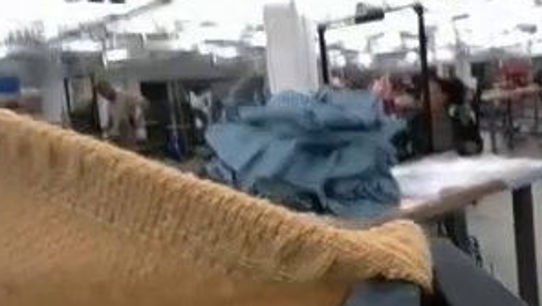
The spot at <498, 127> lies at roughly 4.8 meters from the camera.
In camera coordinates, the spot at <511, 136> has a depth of 4.8 meters.
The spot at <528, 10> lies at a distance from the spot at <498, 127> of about 1.0 meters.
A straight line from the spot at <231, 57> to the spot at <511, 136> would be 2.6 meters long.
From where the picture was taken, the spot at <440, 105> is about 3.8 meters away.
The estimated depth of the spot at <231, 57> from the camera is 5.5 meters.
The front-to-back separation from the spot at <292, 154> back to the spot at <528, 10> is 3.2 meters.
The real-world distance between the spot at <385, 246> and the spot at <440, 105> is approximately 3.9 meters.
